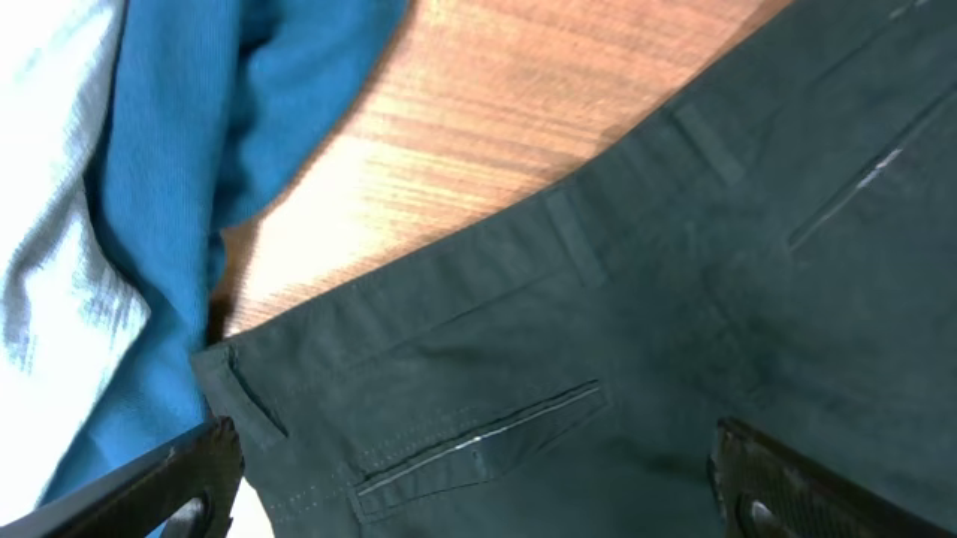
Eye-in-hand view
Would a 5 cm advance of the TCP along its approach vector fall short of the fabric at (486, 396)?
yep

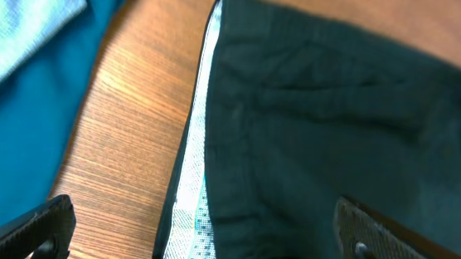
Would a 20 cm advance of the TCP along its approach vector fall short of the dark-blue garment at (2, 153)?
nope

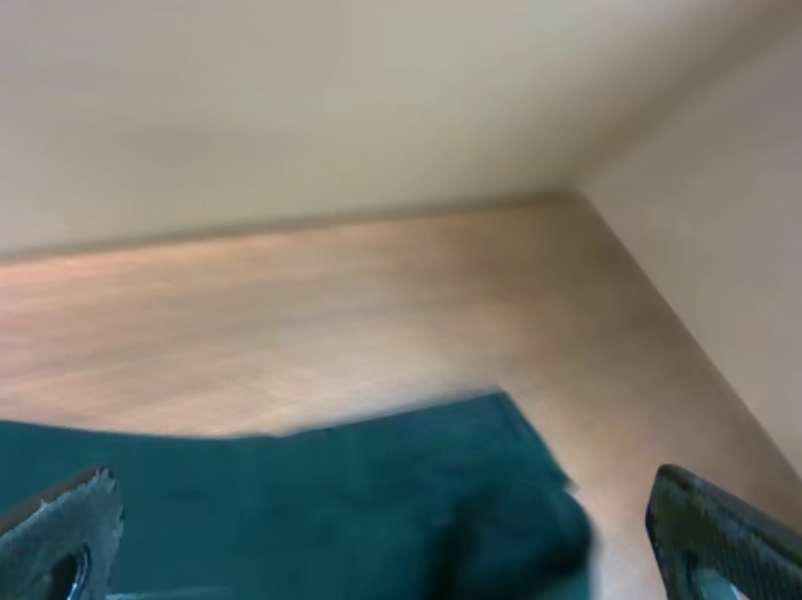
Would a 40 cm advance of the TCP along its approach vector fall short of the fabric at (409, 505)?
nope

